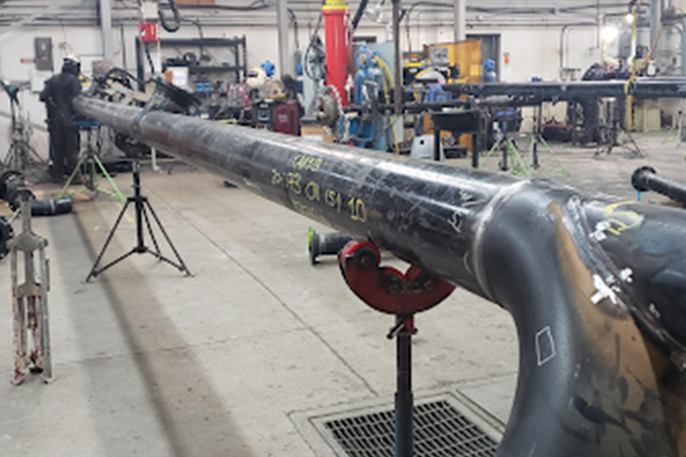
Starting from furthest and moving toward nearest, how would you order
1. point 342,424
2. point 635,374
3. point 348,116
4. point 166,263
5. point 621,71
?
point 621,71 → point 348,116 → point 166,263 → point 342,424 → point 635,374

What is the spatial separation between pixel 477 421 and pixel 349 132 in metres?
6.73

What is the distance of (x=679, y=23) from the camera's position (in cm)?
1658

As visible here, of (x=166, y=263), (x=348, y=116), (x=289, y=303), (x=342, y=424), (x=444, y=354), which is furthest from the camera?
(x=348, y=116)

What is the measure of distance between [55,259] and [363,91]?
476 cm

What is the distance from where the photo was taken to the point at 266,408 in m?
3.10

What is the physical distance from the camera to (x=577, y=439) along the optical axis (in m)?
0.85

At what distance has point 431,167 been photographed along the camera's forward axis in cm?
132

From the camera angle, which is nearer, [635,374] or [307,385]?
[635,374]

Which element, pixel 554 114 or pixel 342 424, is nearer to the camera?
pixel 342 424

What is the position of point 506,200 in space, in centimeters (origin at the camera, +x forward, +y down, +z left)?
(107, -4, -24)

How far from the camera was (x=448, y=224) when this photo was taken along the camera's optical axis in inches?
45.5

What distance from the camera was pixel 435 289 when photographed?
1.85m

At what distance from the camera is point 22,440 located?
2.86 meters

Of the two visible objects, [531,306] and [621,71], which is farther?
[621,71]

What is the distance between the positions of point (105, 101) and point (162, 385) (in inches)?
87.7

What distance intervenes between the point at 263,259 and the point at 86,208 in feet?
11.0

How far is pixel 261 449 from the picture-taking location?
9.02 ft

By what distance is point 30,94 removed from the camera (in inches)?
511

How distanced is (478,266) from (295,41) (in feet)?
47.0

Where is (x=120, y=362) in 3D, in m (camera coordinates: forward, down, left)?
(3.67, 0.67, 1.11)

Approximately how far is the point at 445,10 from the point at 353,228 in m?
15.6

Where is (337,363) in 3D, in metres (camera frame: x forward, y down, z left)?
(3.59, 0.66, 0.03)
